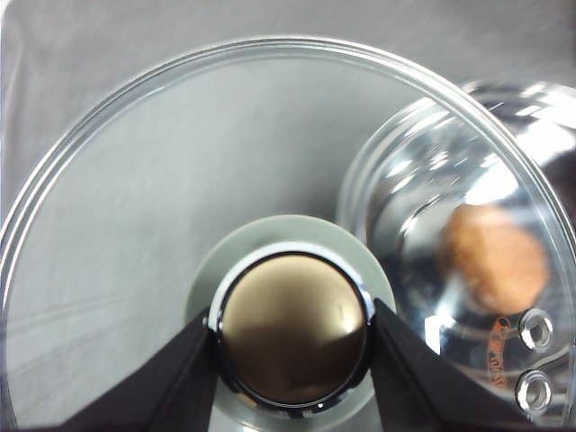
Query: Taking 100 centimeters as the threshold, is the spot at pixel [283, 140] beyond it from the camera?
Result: No.
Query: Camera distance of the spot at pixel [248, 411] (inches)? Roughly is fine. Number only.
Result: 4
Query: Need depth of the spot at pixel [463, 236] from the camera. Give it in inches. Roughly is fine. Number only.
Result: 13
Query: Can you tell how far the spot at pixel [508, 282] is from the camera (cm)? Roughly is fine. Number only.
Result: 31
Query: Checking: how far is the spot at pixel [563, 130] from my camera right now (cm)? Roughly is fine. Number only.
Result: 32
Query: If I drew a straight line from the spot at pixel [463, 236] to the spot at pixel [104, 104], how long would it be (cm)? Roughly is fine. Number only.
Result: 27
